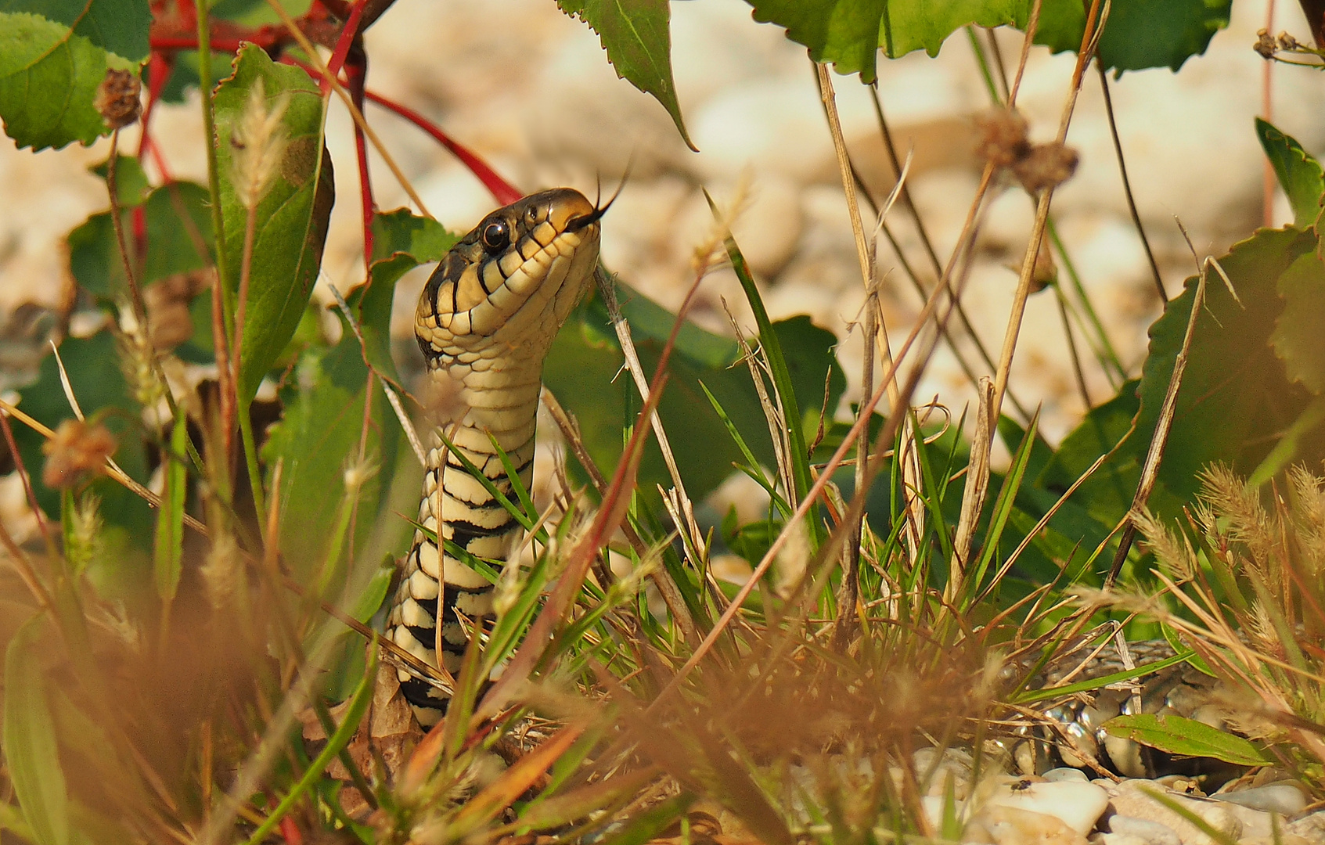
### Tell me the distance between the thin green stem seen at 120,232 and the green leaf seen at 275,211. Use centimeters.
Best guess: 3.4 centimeters.

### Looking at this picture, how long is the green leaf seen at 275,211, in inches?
Around 2.0 inches, longest side.

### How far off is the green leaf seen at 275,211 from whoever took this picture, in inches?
The green leaf seen at 275,211 sits about 10.2 inches away.

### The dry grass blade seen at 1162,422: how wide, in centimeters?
Close to 0.2 centimeters.

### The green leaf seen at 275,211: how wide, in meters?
Around 0.016 meters, I'd say.

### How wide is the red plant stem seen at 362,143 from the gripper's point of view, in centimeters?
Something like 0.2 centimeters.

